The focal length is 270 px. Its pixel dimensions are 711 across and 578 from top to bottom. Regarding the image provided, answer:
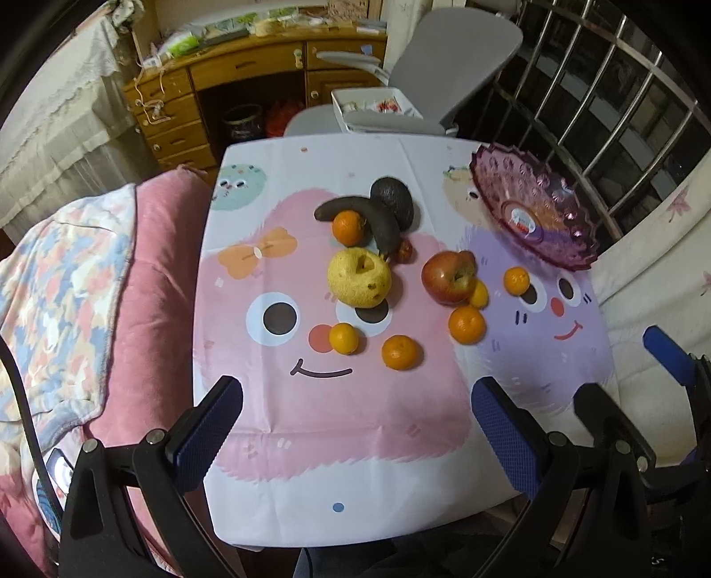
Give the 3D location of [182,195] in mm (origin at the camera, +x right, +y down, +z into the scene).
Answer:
(-439, -271, 562)

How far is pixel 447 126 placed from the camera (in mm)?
586

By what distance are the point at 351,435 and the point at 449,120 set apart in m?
0.72

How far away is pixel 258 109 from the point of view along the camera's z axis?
1188 mm

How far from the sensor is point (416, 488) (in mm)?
255

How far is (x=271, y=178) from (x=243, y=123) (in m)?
1.15

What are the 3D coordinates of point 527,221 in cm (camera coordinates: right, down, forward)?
(31.7, -14.6, 41.1)

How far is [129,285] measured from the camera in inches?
17.89

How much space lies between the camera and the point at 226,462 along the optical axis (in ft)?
0.83

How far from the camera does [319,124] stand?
0.78 metres

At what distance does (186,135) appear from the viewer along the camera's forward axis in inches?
37.74

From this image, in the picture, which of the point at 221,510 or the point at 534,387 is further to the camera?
the point at 534,387

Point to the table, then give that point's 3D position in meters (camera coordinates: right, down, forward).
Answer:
(276, 511), at (-0.088, 0.239, 0.235)

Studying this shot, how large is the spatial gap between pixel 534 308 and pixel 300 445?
14.66 inches

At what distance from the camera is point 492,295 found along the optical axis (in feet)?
1.16

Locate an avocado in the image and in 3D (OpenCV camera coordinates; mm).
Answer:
(393, 200), at (54, -135, 347)

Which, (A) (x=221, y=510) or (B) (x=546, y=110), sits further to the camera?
(B) (x=546, y=110)

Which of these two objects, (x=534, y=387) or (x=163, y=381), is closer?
(x=534, y=387)

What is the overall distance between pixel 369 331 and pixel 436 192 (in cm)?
26.7
